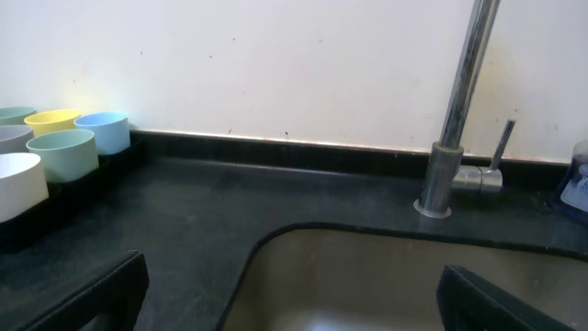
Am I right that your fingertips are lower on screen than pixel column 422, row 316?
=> No.
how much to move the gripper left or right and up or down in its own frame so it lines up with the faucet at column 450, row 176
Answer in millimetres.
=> The gripper should go 185 millimetres to the right and 103 millimetres down.
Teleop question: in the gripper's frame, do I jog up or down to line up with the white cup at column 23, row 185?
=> Go down.
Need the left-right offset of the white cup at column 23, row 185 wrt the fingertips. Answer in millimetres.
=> That's 296 millimetres to the left.
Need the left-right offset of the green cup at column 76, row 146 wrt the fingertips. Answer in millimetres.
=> That's 284 millimetres to the left.
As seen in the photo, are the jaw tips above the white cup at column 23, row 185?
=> No.
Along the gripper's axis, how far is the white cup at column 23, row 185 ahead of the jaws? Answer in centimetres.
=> Estimated 20.2 centimetres.
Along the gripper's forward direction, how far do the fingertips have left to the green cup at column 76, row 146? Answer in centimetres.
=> 27.8 centimetres along the approach axis.
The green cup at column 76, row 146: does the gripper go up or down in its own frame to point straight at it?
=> Go down.
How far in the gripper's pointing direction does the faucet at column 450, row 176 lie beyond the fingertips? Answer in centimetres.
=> Approx. 24.7 centimetres.
